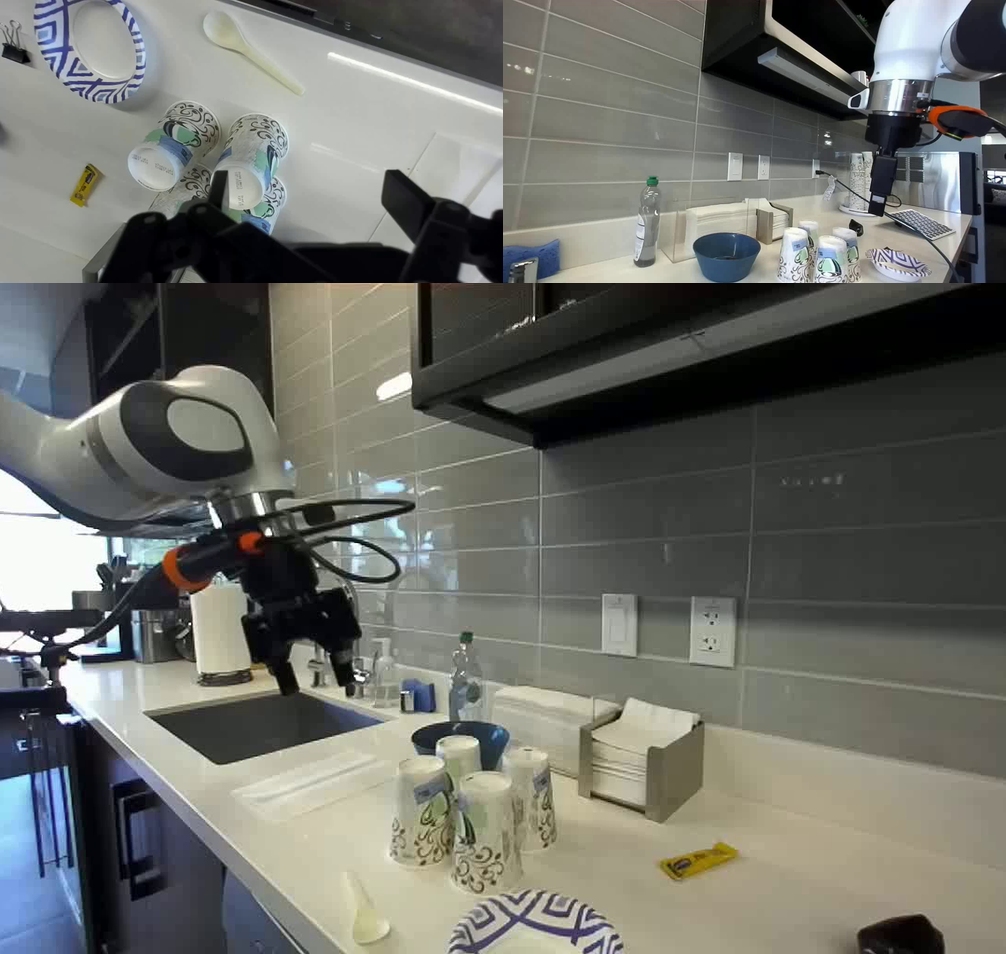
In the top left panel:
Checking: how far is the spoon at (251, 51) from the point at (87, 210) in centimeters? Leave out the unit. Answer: 45.8
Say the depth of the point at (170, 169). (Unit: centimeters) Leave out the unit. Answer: 32.1
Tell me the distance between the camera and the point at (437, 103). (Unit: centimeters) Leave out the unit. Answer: 33.7
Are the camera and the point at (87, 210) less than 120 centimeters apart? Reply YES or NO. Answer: YES.
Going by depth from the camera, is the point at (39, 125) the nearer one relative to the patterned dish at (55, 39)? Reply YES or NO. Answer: NO.
